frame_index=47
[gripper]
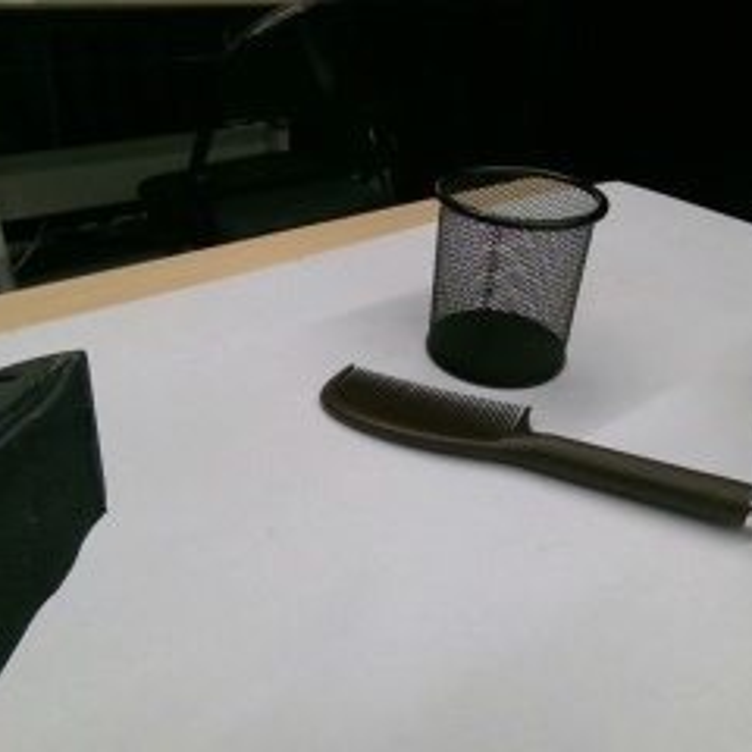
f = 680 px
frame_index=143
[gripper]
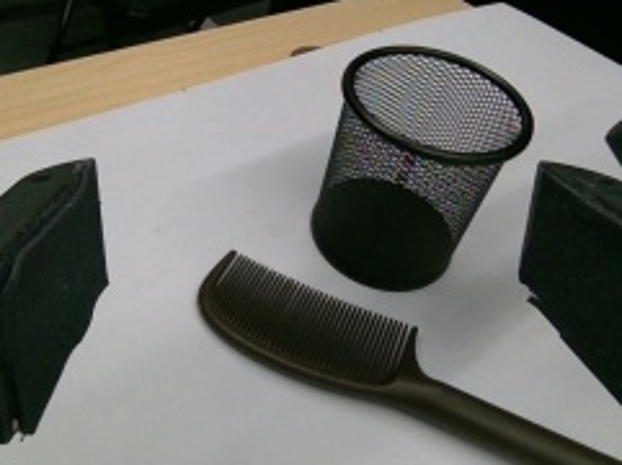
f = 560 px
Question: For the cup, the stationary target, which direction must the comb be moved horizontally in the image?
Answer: right

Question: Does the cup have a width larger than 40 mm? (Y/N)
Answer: Y

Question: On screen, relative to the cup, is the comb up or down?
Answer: down

